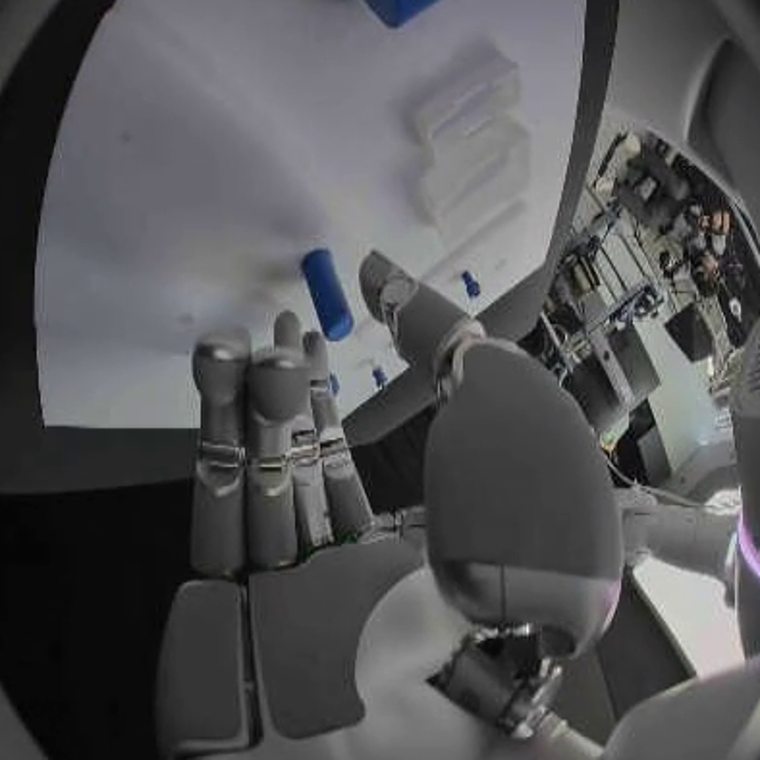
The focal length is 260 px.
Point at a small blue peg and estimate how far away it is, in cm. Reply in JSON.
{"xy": [325, 288], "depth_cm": 11.8}
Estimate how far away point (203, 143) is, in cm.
6.5
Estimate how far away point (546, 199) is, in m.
0.181
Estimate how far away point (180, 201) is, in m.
0.076
